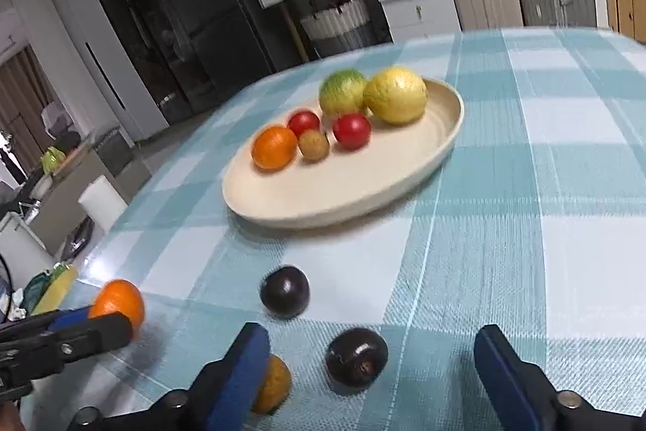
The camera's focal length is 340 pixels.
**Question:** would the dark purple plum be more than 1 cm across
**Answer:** yes

